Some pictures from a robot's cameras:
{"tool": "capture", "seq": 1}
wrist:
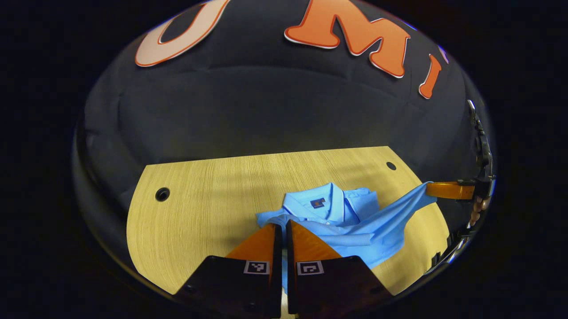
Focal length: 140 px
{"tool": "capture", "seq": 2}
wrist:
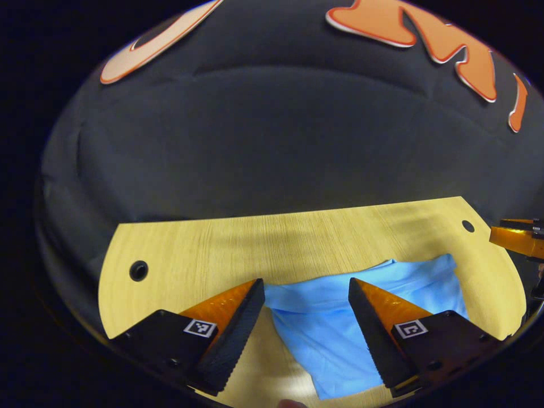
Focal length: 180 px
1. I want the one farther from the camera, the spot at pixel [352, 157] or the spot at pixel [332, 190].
spot at pixel [332, 190]
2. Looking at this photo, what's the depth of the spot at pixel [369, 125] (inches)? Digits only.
8.4
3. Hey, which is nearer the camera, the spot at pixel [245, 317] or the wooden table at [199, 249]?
spot at pixel [245, 317]
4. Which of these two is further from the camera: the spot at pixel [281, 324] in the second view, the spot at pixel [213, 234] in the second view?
spot at pixel [213, 234] in the second view
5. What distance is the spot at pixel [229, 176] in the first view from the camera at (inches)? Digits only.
15.9
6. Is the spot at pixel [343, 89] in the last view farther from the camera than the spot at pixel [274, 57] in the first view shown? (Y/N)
N
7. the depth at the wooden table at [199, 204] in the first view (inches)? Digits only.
12.3
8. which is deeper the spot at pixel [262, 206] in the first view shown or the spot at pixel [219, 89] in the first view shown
spot at pixel [262, 206] in the first view shown
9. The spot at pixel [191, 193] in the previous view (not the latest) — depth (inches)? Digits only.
13.0
